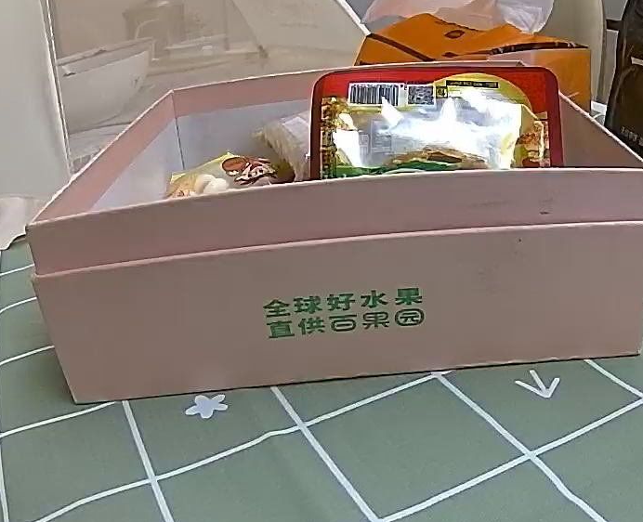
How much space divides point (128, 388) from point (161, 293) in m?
0.039

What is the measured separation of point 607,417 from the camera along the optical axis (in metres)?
0.189

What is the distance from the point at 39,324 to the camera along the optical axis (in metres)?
0.289

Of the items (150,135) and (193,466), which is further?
(150,135)

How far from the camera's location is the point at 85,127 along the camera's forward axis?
0.672 m

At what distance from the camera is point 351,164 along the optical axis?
26.0cm

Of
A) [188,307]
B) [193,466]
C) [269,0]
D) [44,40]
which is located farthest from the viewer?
[269,0]

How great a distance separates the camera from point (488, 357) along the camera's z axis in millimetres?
219

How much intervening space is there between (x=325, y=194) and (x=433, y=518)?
95mm

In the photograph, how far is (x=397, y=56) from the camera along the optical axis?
0.455 metres

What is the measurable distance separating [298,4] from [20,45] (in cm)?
31.0

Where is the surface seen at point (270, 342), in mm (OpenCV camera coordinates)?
(-16, 25, 219)

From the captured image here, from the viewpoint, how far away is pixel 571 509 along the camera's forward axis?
0.159 meters

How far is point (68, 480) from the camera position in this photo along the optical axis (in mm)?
196

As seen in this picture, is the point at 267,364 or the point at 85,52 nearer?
the point at 267,364

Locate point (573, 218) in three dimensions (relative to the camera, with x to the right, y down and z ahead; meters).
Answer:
(0.075, -0.015, 0.200)

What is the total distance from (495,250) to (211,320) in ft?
0.295

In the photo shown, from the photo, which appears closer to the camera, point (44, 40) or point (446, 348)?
point (446, 348)

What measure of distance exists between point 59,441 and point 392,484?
0.375ft

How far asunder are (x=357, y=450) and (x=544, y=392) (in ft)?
0.205

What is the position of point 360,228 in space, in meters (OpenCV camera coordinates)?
(0.011, -0.009, 0.204)

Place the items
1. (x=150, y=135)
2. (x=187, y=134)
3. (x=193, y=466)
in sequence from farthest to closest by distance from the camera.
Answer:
(x=187, y=134) > (x=150, y=135) > (x=193, y=466)

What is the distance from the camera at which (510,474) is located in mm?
174
